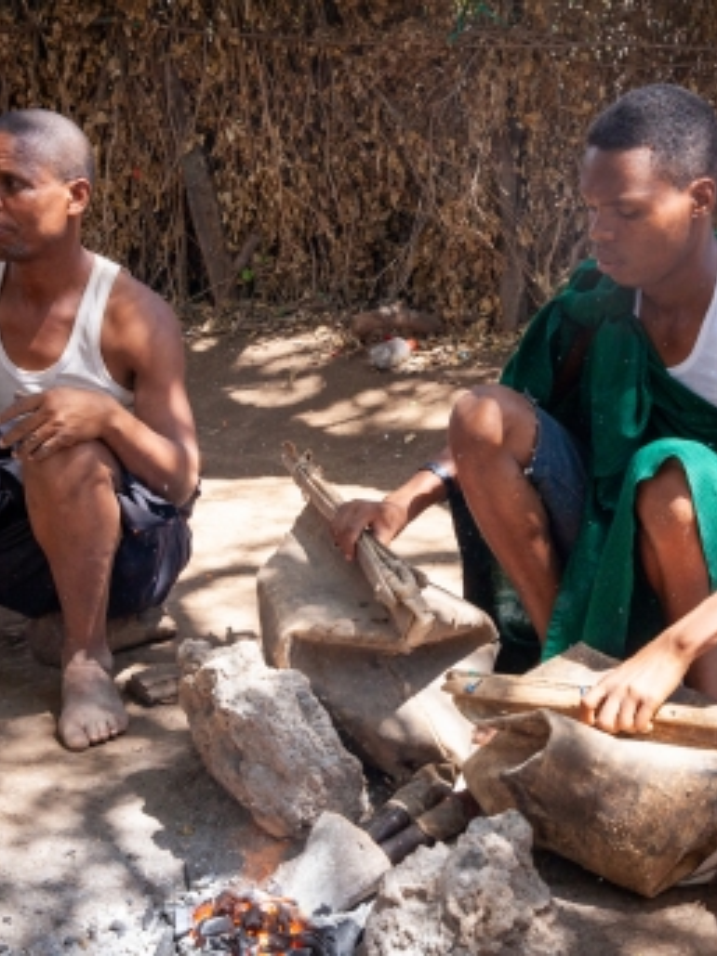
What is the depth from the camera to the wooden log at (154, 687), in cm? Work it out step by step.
Edges: (123, 686), (178, 686)
Actual span across the line of sight ≈ 12.7 cm
Span in the image = 178 - 123 = 55 px
Focal length ≈ 1380 px
Depth = focal length × actual span / span in the image = 1380 × 12.7 / 55 = 318.7 cm
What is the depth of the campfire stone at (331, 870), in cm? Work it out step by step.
Edges: (365, 831), (302, 911)
Actual span across the line of sight ≈ 17.3 cm
Span in the image = √((365 - 302)² + (911 - 831)²) = 102 px
Depth = focal length × actual span / span in the image = 1380 × 17.3 / 102 = 234.1 cm
